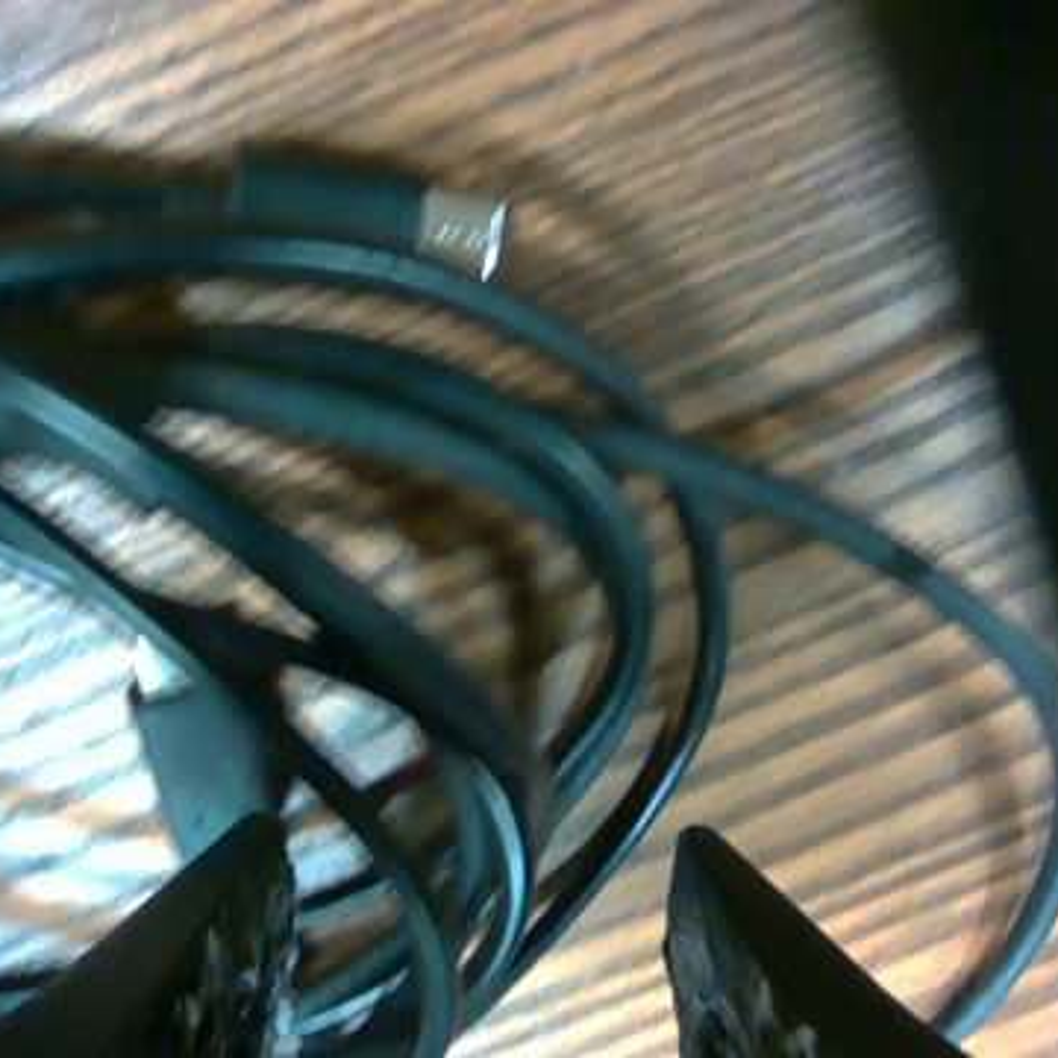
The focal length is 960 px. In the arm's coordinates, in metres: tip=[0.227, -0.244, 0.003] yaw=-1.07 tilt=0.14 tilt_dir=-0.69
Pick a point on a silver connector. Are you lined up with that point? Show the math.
Silver connector: at (462, 221)
Going straight down, the gripper lands at: (476, 829)
Offset right in the picture ≈ -0.001 m
Offset up in the picture ≈ 0.061 m
Picture right, in the arm's axes = (cos(yaw), sin(yaw)) = (cos(-1.07), sin(-1.07)) = (0.480, -0.877)
Picture up, in the arm's axes = (-sin(yaw), cos(yaw)) = (0.877, 0.480)
Move = offset right × picture right + offset up × picture up = -0.001 × (0.480, -0.877) + 0.061 × (0.877, 0.480) = (0.053, 0.030) m
Target = tip + move = (0.227, -0.244) + (0.053, 0.030) = (0.280, -0.214) m
Length of the move = √(0.053² + 0.030²) = 0.061 m
Lined up (within 0.02 m)? 0.061 ≥ 0.02, so no
